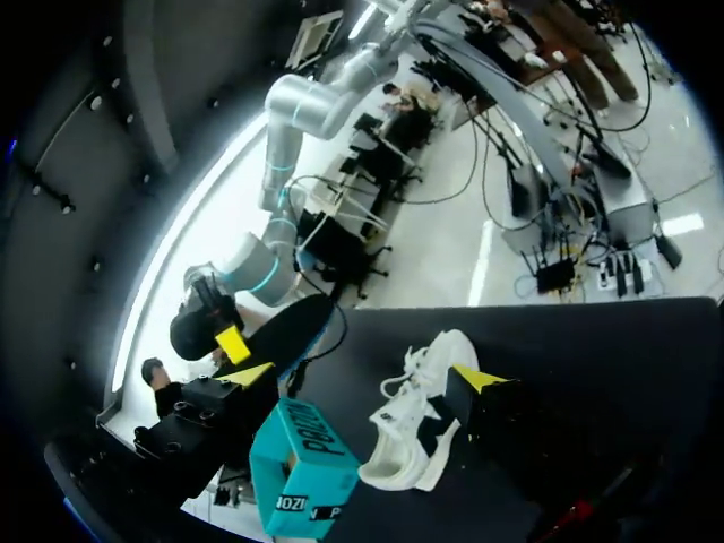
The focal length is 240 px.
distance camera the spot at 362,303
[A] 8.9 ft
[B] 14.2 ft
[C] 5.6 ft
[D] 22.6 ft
[A]
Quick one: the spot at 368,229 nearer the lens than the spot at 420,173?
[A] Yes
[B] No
[B]
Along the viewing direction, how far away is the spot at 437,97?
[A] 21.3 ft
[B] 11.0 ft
[B]
